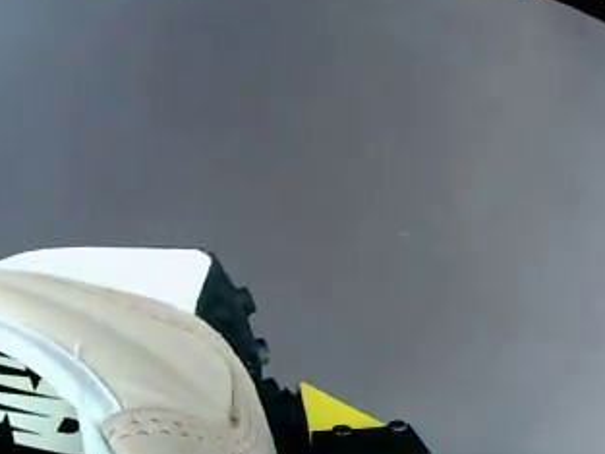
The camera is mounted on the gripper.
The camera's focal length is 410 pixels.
A string stretched from pixel (424, 275) to pixel (66, 29) would measure 0.454 meters.
A string stretched from pixel (518, 281) to pixel (194, 192) would measure 0.353 meters.
A string stretched from pixel (343, 93) to pixel (68, 211) would measure 0.291 meters.
Pixel (518, 281) appears at a camera distance of 0.405 meters.
The depth of pixel (194, 192) is 0.364 meters.
